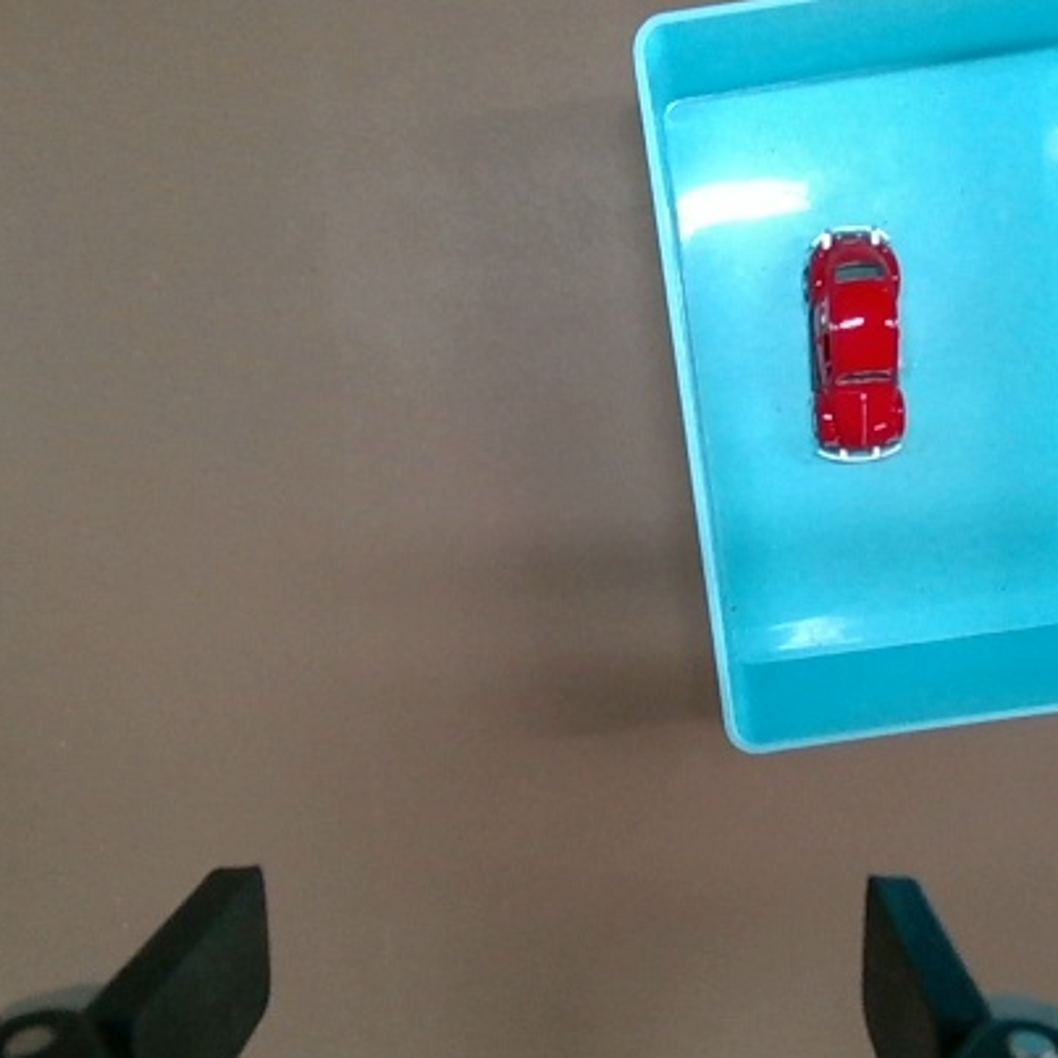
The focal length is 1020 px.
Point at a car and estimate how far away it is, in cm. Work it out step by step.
Location: (854, 389)
Edge pixels: (849, 229), (858, 459)
Size in the image = sqrt((858 - 849)^2 + (459 - 229)^2) = 230 px
Real size: about 11.5 cm
Depth = focal length * real size / size in the image = 1020 * 11.5 / 230 = 51.0 cm
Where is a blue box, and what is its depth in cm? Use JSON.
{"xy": [1030, 114], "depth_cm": 50.6}
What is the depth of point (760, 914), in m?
0.58
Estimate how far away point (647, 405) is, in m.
0.53
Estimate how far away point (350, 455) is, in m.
0.54
